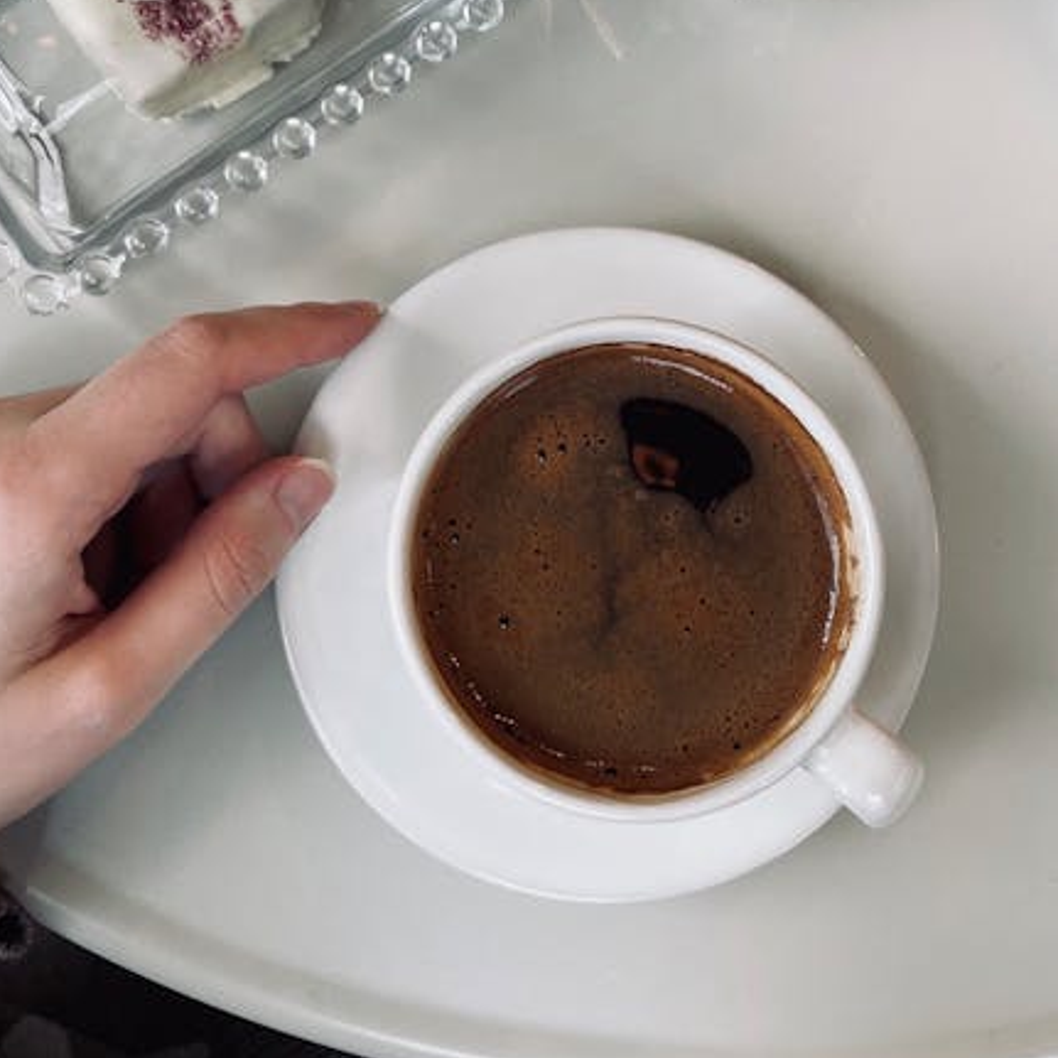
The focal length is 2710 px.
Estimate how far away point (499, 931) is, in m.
0.572
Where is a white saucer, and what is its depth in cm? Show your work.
Pixel: (357, 553)
Edges: (460, 867), (676, 239)
Span in the image = √((676 - 460)² + (867 - 239)²) = 664 px
Real span ≈ 13.8 cm
Distance = focal length · real span / span in the image = 2710 · 13.8 / 664 = 56.3 cm
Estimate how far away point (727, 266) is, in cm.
56.4
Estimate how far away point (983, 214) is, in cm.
58.5
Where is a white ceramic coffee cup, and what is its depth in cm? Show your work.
Pixel: (830, 705)
Edges: (452, 396), (904, 808)
Span in the image = √((904 - 452)² + (808 - 396)²) = 612 px
Real span ≈ 11.9 cm
Distance = focal length · real span / span in the image = 2710 · 11.9 / 612 = 52.7 cm
